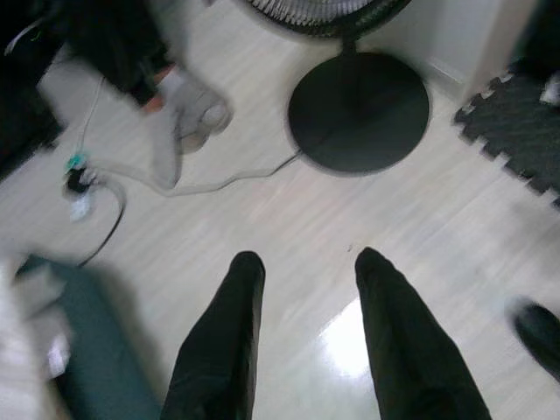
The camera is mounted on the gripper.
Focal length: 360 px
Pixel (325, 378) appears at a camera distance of 67 cm.
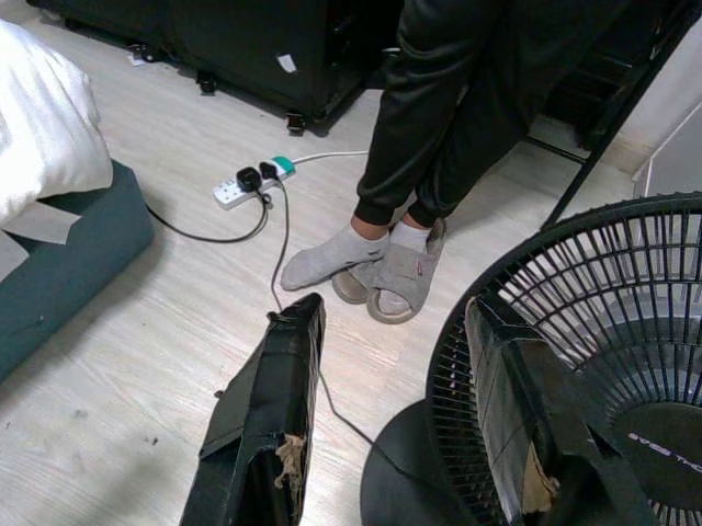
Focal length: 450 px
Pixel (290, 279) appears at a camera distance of 86 cm.
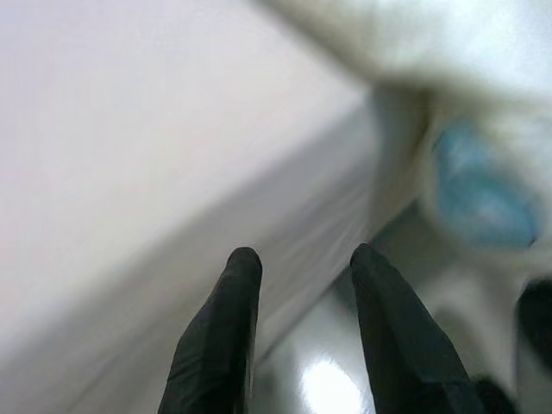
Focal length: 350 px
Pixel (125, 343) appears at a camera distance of 19 cm.
